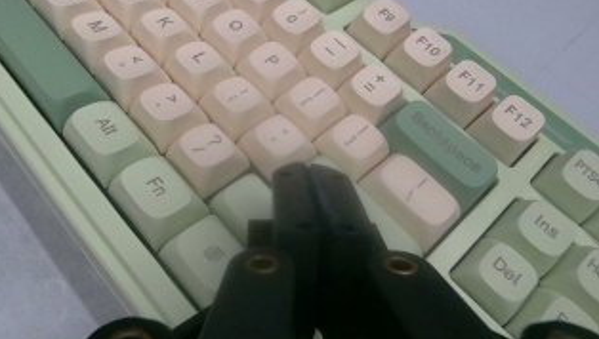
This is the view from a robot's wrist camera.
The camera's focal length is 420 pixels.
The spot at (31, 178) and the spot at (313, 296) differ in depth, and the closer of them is the spot at (313, 296).
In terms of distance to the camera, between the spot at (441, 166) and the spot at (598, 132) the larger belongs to the spot at (598, 132).
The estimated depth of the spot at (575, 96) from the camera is 221 millimetres.
